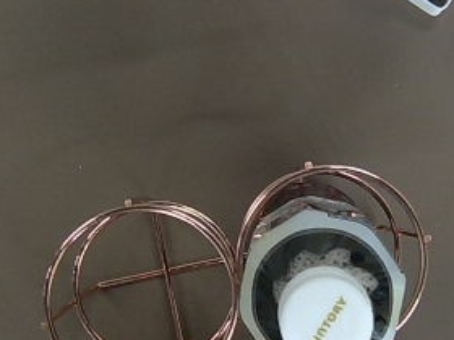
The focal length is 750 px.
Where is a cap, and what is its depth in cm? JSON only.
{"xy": [323, 305], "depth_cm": 24.3}
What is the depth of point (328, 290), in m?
0.243
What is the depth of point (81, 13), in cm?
45.4
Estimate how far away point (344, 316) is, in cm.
24.3
